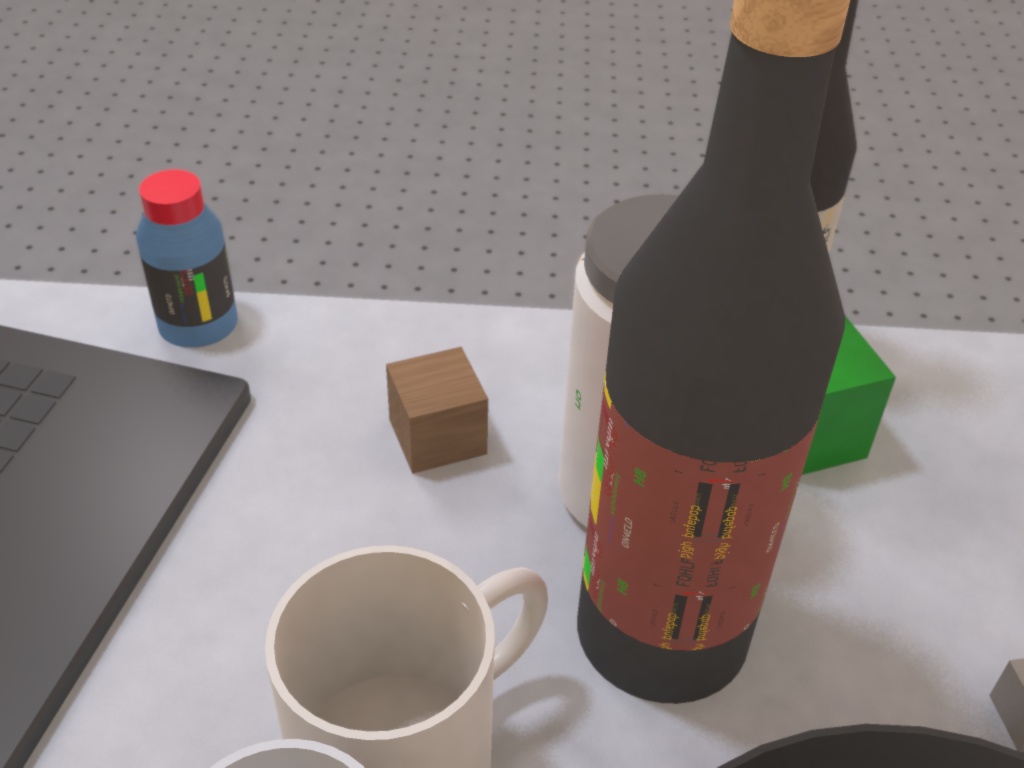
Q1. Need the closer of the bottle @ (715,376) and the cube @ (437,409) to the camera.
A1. bottle

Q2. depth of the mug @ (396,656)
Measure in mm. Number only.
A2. 483

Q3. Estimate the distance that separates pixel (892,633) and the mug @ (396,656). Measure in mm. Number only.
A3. 219

